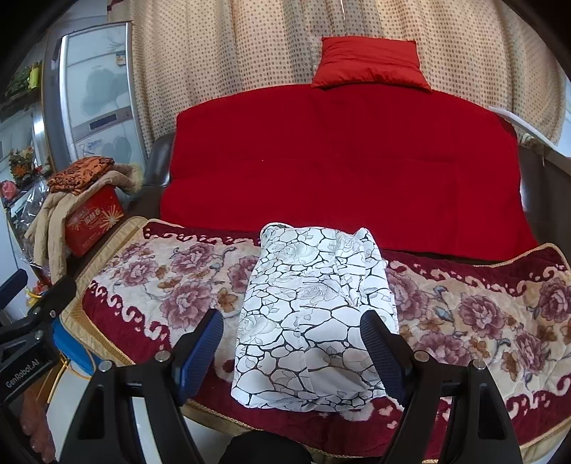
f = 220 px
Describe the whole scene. A white garment with a black crackled line pattern lies on a bed covered with a floral bedspread. Red fabric covers the back of the bed, with a red cushion on top and beige curtains behind it. Black gripper arms reach in from the edges, and a glass-fronted cabinet and some piled items are on the left.
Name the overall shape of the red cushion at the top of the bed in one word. Rectangular
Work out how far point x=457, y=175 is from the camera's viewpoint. 18.5 inches
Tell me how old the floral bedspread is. I can't tell the bedspread's age from the photo.
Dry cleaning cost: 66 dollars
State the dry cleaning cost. 66 dollars
